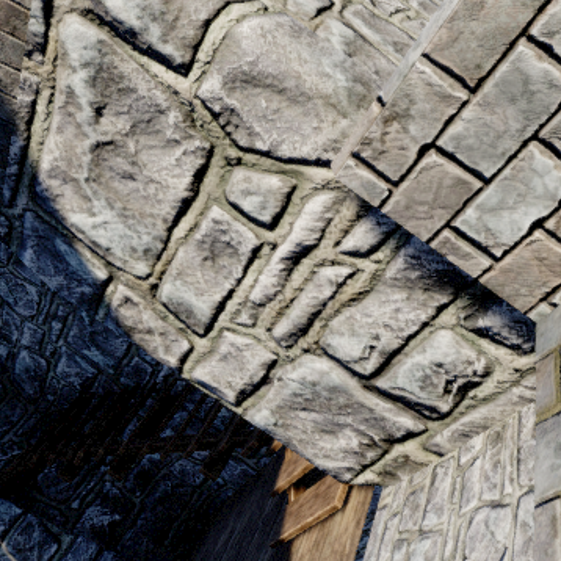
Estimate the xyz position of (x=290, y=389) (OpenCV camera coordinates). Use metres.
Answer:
(0.09, 0.63, 3.19)

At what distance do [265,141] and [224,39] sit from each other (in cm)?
44

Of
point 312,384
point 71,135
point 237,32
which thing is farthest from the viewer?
point 312,384

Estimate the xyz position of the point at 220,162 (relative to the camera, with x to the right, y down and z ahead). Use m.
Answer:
(-0.27, -0.55, 2.33)

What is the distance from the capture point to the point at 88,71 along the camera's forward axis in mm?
2319

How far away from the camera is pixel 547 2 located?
3.98ft

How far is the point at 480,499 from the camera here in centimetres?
246

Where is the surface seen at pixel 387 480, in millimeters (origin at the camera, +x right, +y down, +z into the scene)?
(717, 1259, 3392)

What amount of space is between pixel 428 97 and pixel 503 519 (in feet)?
6.01

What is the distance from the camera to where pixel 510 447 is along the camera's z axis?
96.2 inches

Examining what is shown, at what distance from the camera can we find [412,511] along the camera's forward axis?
301cm

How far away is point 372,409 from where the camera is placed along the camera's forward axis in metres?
2.99

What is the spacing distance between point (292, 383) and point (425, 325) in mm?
1029

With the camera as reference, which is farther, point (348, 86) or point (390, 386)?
point (390, 386)

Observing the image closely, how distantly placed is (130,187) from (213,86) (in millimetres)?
822

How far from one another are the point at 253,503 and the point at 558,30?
21.2ft

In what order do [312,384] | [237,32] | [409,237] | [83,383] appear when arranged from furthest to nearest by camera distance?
[83,383], [312,384], [409,237], [237,32]

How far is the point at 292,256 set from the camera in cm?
250

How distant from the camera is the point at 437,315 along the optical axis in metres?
2.35

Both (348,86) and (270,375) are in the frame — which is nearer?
(348,86)

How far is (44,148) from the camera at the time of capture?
2764mm

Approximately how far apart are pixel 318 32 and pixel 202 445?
4490 mm
